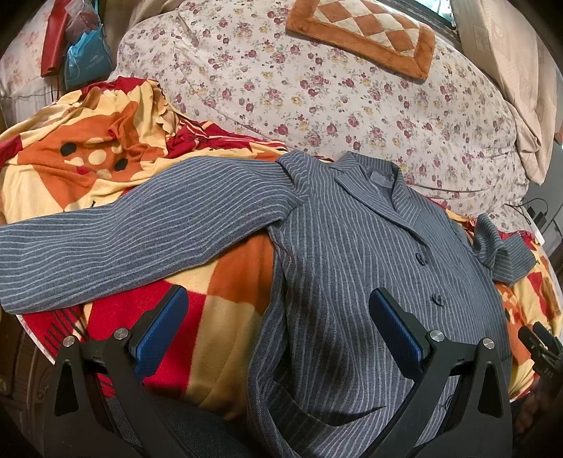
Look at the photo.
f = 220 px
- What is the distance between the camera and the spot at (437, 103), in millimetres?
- 410 mm.
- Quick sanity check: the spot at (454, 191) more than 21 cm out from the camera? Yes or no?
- Yes.
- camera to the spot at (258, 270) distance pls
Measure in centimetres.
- 19.1 cm.
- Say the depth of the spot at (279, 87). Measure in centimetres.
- 43.2 cm.
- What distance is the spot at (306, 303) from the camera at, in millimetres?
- 156 mm.
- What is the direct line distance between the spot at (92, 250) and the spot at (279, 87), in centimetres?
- 48.9 cm.
